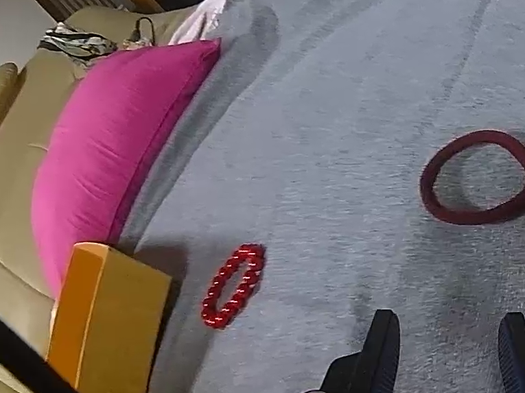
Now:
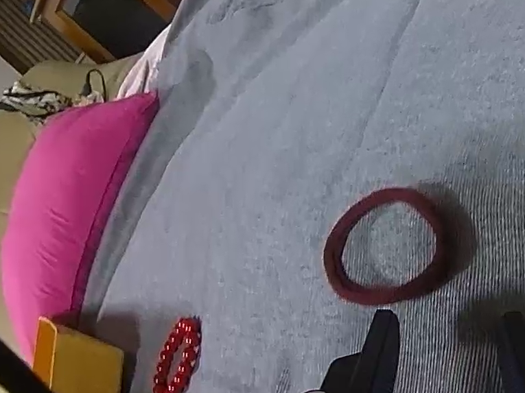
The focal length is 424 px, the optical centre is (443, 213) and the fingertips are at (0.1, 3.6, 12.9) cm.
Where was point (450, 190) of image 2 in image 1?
out of view
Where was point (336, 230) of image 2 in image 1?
[433, 161]
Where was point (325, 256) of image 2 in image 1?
[422, 182]
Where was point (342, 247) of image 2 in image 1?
[435, 177]
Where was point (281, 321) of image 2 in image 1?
[363, 242]
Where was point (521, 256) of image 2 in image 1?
out of view
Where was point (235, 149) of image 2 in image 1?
[309, 97]
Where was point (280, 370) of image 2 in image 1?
[359, 285]
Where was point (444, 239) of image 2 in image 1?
out of view
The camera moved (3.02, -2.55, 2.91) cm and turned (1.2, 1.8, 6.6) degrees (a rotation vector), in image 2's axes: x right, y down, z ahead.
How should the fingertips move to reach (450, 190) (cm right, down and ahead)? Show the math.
In image 1: out of view, so can't triangulate
Estimated depth ≈ 16.5 cm
Right of the camera = (x - centre x) × depth / focal length = (450 - 443) × 16.5 / 424 = 0.3 cm
Down from the camera = (y - centre y) × depth / focal length = (190 - 213) × 16.5 / 424 = -0.9 cm
Offset = (right, down, depth) - fingertips = (0.3, -0.9, 16.5) - (0.1, 3.6, 12.9) = (0.2, -4.5, 3.6) cm
Would closing now pinch that exact spot? no
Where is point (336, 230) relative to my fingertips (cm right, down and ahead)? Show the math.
In image 1: (433, 161)
Lens distortion: small
Corrected for the turn = (433, 161) rotated by (-1.2, -1.8, -6.6) degrees = (414, 172)
Disparity in x = 414 - 336 = 78 px
Pixels from centre = 414 - 443 = -29 px
Depth = (focal length × move right - pixels from centre × move ahead) / disparity = (424 × 3.02 - (-29) × 2.91) / 78 = (1280.48 - (-84.39)) / 78 = 1364.87 / 78 = 17.5 cm
Right of the camera = (x - centre x) × depth / focal length = (336 - 443) × 17.5 / 424 = -4.4 cm
Down from the camera = (y - centre y) × depth / focal length = (230 - 213) × 17.5 / 424 = 0.7 cm
Offset = (right, down, depth) - fingertips = (-4.4, 0.7, 17.5) - (0.1, 3.6, 12.9) = (-4.5, -2.9, 4.6) cm
Would closing now pinch that exact spot? no
